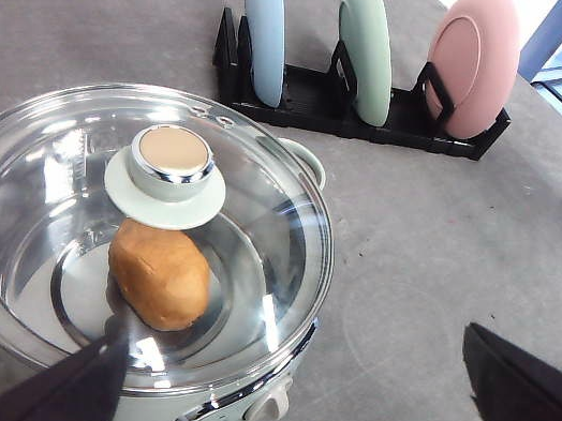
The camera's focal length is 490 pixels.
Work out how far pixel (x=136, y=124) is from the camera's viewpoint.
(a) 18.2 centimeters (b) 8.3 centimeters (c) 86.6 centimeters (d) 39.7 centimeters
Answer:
d
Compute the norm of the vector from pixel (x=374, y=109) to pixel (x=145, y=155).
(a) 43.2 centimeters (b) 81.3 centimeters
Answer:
a
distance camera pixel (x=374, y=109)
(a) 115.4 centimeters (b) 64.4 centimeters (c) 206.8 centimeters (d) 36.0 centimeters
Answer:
b
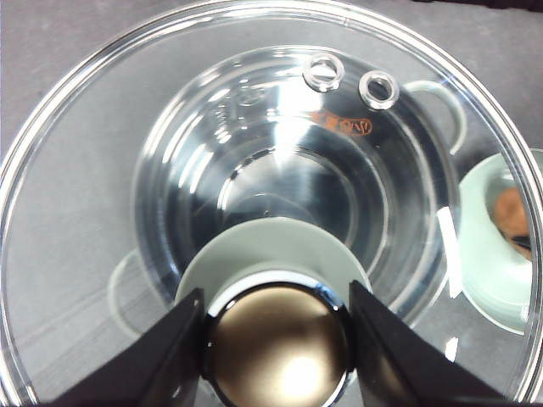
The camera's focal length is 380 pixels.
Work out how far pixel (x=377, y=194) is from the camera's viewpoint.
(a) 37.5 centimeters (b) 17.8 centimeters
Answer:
a
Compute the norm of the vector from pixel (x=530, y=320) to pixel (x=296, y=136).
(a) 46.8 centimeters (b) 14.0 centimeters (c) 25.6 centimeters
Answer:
c
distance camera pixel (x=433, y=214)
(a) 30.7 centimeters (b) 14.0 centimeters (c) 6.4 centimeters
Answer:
a
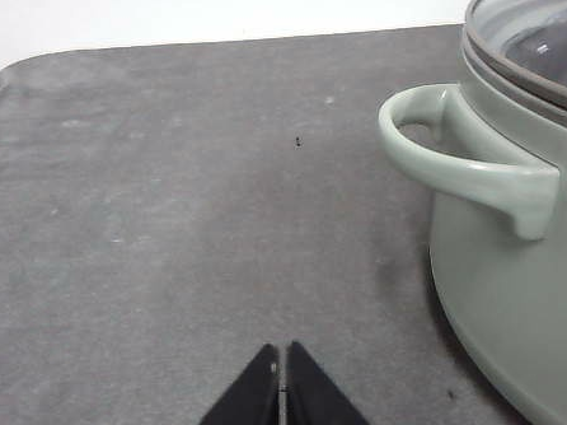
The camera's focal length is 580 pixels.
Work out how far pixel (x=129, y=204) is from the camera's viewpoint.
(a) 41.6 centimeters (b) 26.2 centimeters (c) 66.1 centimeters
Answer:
a
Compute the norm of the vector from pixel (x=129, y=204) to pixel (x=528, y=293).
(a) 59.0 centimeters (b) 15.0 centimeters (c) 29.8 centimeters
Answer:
c
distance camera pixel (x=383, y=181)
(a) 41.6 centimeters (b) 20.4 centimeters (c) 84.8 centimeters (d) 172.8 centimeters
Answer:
a
